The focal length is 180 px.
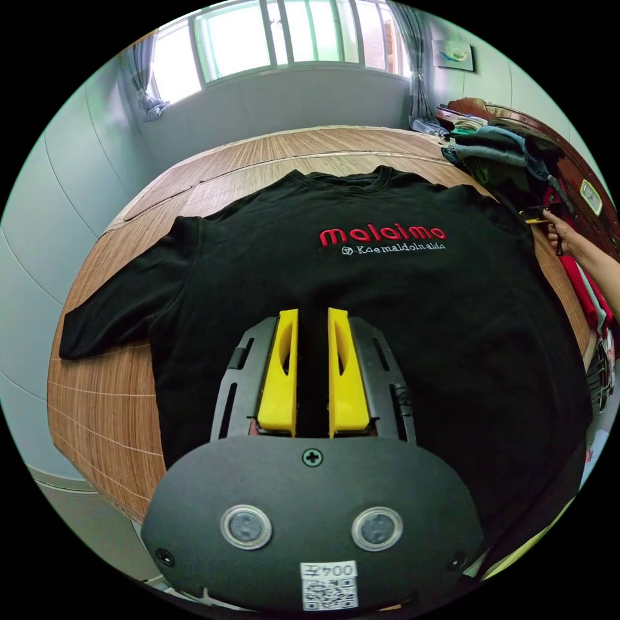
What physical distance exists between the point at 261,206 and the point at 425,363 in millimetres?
432

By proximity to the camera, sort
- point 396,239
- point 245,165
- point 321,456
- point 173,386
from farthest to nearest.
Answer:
point 245,165
point 396,239
point 173,386
point 321,456

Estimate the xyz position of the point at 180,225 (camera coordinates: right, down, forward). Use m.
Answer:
(-0.307, -0.212, 0.329)

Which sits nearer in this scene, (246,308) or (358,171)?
(246,308)

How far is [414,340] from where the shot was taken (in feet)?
0.638

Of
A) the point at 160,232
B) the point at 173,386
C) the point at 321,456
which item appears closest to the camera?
the point at 321,456

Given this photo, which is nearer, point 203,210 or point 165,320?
point 165,320

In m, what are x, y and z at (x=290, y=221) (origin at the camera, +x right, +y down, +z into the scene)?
(-0.040, -0.179, 0.318)

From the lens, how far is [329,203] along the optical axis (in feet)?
1.115

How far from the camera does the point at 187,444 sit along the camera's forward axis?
15.5cm

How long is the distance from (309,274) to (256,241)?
0.130 metres

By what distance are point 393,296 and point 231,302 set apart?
0.221 m

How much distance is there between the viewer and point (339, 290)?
23.6cm

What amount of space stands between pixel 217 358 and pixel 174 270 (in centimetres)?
22.2

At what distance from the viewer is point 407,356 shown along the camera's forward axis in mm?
186

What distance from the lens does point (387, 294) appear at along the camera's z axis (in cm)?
22.8

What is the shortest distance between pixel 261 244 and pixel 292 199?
0.161m

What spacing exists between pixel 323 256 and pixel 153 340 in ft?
0.962

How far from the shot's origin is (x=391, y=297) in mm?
225

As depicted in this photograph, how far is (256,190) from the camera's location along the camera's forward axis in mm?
430

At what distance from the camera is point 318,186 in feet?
1.248

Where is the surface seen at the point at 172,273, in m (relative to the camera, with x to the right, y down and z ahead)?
(-0.266, -0.082, 0.284)

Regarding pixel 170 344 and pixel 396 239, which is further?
pixel 396 239
